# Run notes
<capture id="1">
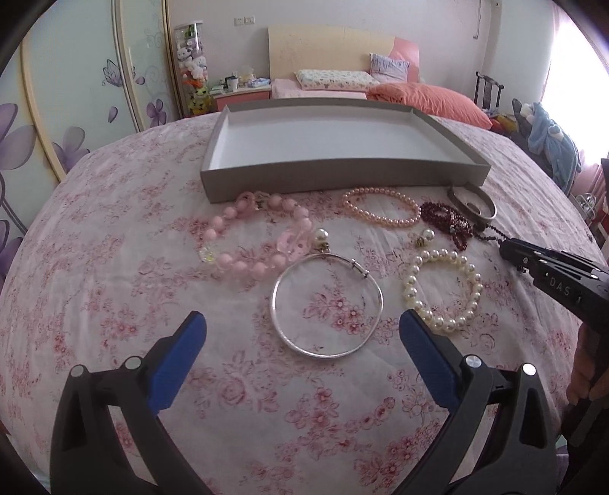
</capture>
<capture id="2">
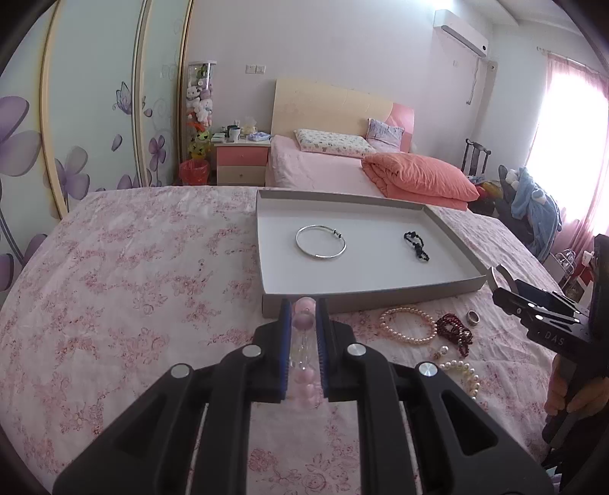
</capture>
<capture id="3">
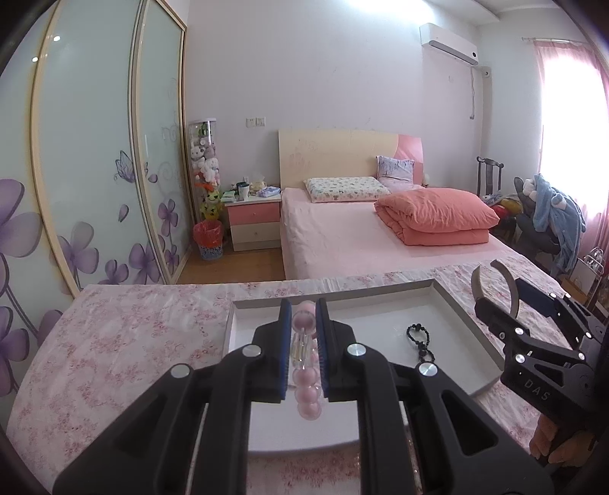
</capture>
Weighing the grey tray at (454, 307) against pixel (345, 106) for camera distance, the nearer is the grey tray at (454, 307).
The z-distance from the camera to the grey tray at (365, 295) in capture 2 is 21.5 cm.
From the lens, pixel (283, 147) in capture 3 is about 195.4 cm away.
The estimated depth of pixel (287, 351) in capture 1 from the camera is 12.3 cm.
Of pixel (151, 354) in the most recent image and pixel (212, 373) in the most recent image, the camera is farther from pixel (151, 354) in the most recent image.
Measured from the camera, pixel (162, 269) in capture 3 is 144.1 cm away.
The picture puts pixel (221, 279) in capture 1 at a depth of 15.2 cm.
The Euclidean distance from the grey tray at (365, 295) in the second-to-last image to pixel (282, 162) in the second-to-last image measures 142.5 cm.
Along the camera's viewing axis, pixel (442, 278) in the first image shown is 15.3 cm out.
